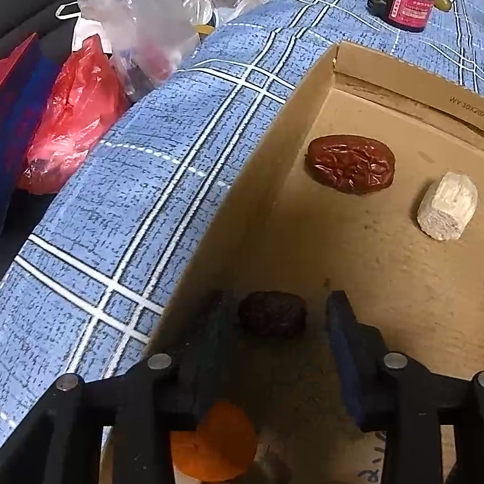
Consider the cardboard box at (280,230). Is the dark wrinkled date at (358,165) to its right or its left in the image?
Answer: right
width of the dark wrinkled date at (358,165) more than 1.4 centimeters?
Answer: yes
